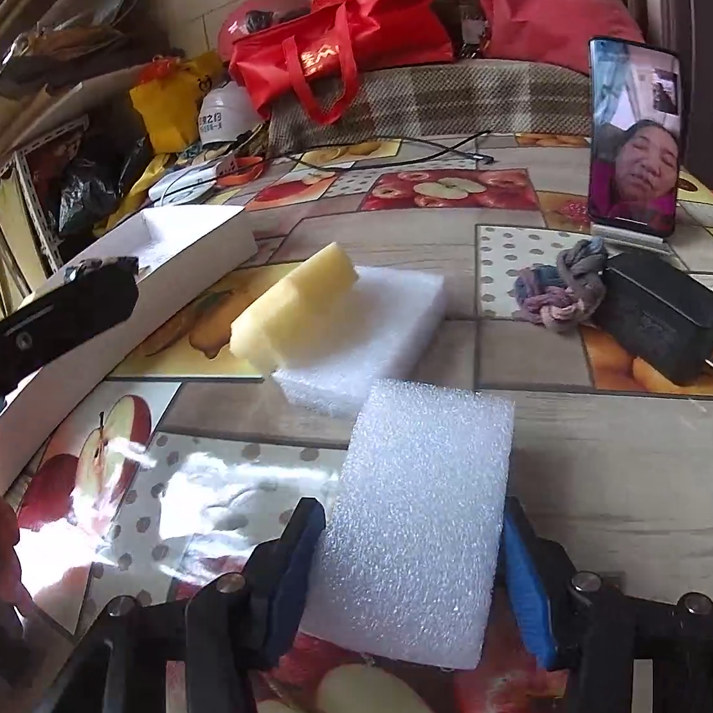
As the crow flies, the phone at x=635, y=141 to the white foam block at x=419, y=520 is 29.8 cm.
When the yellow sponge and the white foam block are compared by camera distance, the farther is the yellow sponge.
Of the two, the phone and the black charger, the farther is the phone.
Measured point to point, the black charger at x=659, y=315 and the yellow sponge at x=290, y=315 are 16.3 cm apart.
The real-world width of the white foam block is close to 4.9 cm.
